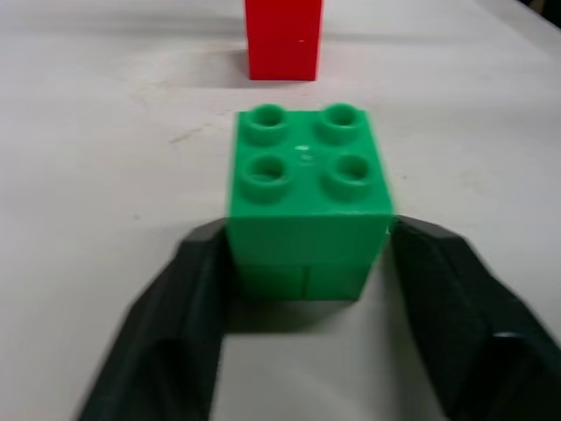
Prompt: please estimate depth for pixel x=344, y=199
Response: It's 6 cm away.

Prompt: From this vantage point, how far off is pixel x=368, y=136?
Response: The depth is 8 cm.

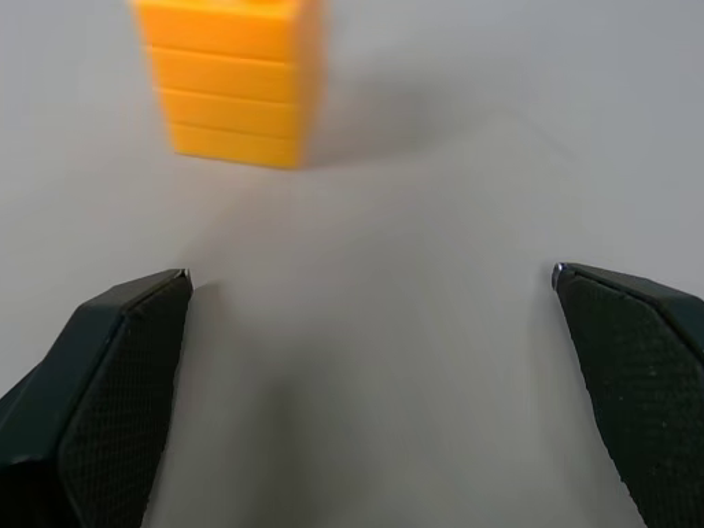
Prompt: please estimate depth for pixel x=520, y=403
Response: It's 9 cm away.

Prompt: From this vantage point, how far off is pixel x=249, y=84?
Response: The depth is 10 cm.

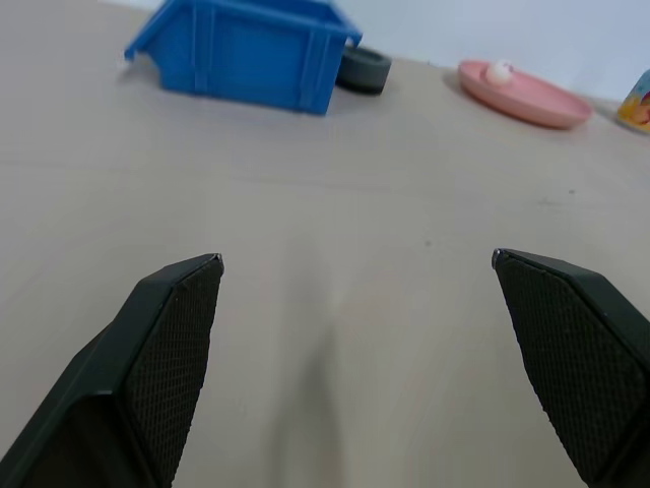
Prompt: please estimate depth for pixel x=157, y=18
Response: It's 32 cm away.

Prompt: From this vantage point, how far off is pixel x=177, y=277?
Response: The depth is 8 cm.

